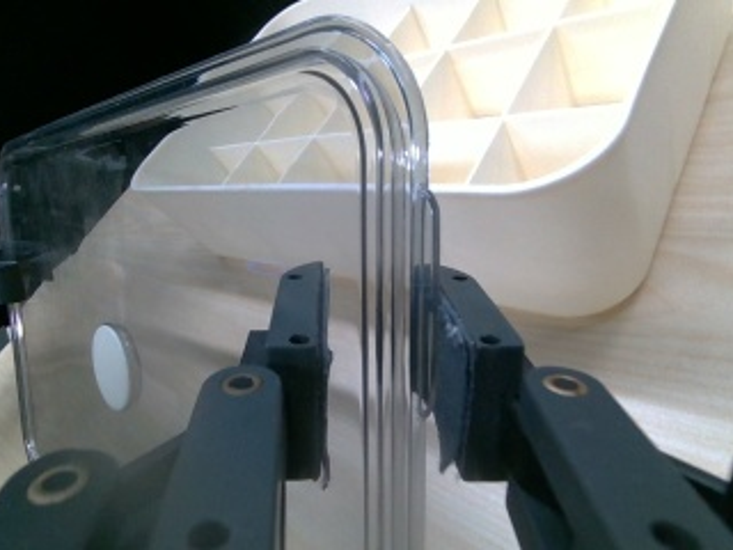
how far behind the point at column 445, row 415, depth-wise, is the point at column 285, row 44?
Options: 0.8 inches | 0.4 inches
0.8 inches
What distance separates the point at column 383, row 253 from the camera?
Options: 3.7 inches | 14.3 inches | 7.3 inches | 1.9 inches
3.7 inches
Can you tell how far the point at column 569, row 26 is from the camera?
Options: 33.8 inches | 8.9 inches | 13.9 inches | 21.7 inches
8.9 inches
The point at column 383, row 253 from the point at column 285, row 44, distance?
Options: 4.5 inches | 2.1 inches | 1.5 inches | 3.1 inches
2.1 inches
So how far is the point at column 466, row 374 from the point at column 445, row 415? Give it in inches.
0.5 inches
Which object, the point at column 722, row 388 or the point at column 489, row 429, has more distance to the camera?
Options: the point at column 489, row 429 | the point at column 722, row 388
the point at column 722, row 388
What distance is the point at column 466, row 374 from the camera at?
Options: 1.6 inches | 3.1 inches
3.1 inches
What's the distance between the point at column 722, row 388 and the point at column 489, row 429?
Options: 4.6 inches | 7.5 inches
4.6 inches
